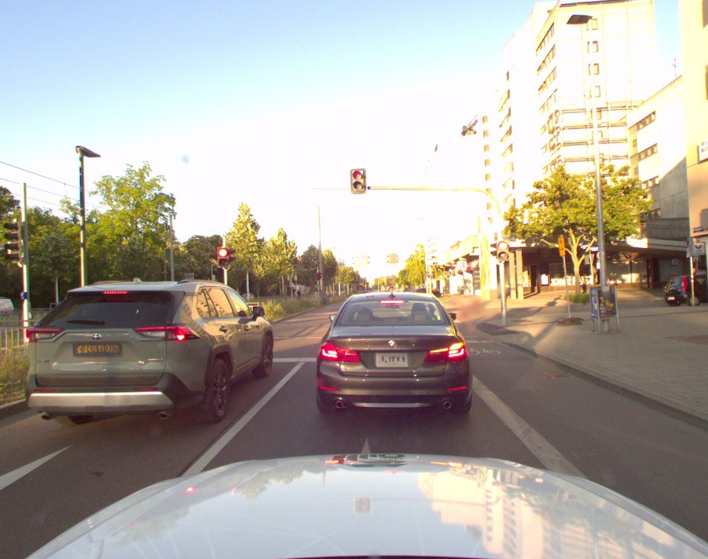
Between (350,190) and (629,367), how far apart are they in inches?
457

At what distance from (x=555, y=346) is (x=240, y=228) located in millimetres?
20079

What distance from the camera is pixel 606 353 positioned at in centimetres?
854

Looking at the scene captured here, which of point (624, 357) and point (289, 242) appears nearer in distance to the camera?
point (624, 357)

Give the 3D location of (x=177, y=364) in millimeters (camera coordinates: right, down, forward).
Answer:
(-1779, 847, 4510)

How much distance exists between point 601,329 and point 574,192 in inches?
1071

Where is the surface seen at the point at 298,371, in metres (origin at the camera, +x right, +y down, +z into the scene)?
(-1.01, 1.67, 8.15)

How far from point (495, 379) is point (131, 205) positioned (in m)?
68.8

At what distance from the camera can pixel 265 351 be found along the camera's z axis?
782cm

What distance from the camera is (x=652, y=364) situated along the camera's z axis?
7308 mm

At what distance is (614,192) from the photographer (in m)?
30.1

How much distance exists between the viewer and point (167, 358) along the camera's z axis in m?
4.47

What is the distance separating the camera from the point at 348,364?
4.66m

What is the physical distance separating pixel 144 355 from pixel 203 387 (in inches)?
29.2

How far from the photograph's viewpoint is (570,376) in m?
7.39

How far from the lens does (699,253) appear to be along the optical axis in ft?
63.6

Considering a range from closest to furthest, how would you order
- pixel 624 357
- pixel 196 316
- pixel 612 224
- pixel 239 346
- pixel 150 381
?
pixel 150 381
pixel 196 316
pixel 239 346
pixel 624 357
pixel 612 224

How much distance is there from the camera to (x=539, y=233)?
118ft

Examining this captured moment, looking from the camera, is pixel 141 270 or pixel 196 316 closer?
pixel 196 316

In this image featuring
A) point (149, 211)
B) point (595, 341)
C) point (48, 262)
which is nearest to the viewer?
point (595, 341)

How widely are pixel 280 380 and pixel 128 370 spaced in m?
3.35

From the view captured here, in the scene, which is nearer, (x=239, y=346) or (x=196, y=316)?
(x=196, y=316)

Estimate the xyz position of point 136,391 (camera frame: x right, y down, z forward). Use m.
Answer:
(-2.13, 1.08, 4.38)
